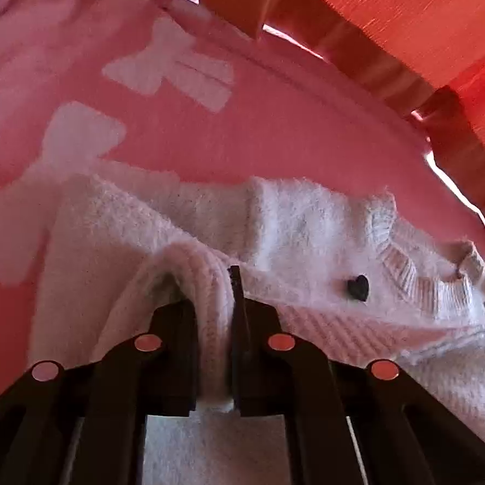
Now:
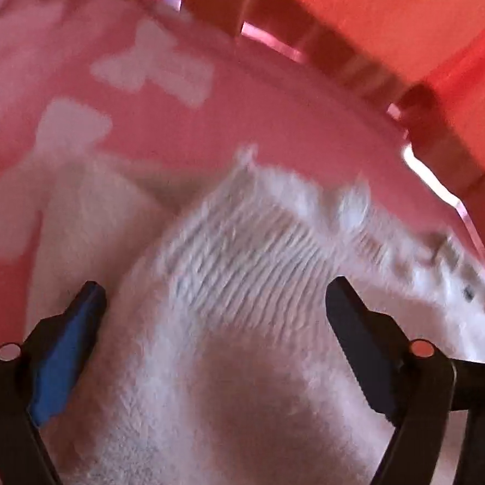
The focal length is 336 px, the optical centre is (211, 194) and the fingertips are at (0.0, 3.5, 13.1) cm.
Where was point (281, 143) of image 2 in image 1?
[305, 151]
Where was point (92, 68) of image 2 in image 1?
[104, 69]
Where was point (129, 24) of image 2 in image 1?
[144, 21]
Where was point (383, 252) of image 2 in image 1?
[409, 267]
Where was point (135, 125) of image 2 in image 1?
[150, 133]
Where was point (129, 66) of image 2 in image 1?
[144, 67]
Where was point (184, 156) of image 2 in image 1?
[202, 168]
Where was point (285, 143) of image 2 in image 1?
[309, 151]
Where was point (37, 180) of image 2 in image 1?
[42, 195]
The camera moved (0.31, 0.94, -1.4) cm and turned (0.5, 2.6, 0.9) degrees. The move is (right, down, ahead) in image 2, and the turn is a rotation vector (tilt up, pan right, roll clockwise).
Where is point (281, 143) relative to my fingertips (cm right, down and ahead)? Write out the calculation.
In image 1: (305, 151)
Lens distortion: small
With the camera's turn undone = (305, 151) rotated by (-0.5, -2.6, -0.9) degrees = (288, 153)
Parallax in y = 153 - 143 = 10 px
Pixels from centre = 153 - 194 = -41 px
Depth = (focal length · move down - pixels from centre · move ahead) / parallax = (336 · 0.94 - (-41) · (-1.4)) / 10 = (315.84 - 57.4) / 10 = 258.44 / 10 = 25.8 cm
Right of the camera ≈ 5.5 cm
Down from the camera ≈ -4.1 cm
Offset = (right, down, depth) - fingertips = (5.5, -4.1, 25.8) - (0.0, 3.5, 13.1) = (5.5, -7.6, 12.7) cm
Between the fingers? no
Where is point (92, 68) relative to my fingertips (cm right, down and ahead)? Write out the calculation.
In image 1: (104, 69)
Lens distortion: too large to triangulate
Depth by eye ≈ 21.4 cm
Right of the camera ≈ -8.4 cm
Down from the camera ≈ -8.9 cm
Offset = (right, down, depth) - fingertips = (-8.4, -8.9, 21.4) - (0.0, 3.5, 13.1) = (-8.4, -12.4, 8.3) cm
Between the fingers? no
